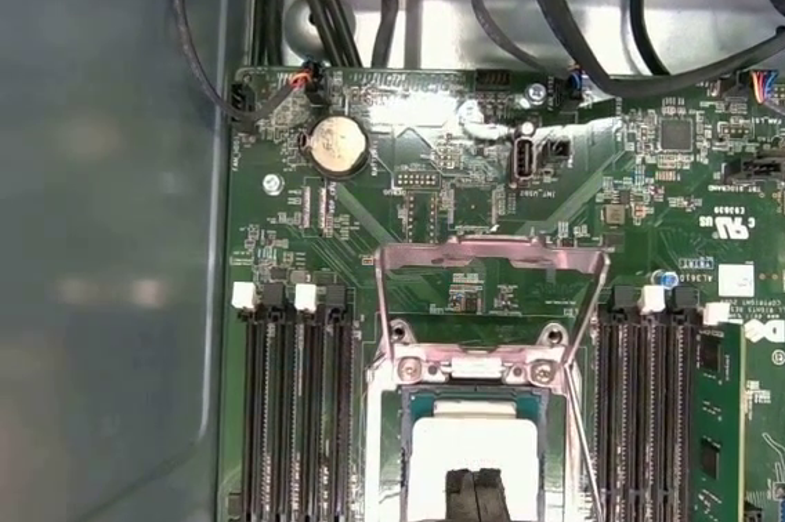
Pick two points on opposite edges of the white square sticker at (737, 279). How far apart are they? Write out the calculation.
Real size ≈ 1.3 cm
Opposite edges: (717, 279), (753, 279)
Size in pixels = 753 - 717 = 36 px
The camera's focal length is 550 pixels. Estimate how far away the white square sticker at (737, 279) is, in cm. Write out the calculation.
Depth = focal length * real size / size in pixels = 550 * 1.3 / 36 = 19.9 cm
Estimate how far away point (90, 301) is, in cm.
12.6
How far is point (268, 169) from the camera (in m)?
0.199
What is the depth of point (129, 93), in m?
0.139
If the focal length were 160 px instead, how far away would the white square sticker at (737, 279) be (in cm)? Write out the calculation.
Depth = focal length * real size / size in pixels = 160 * 1.3 / 36 = 5.8 cm
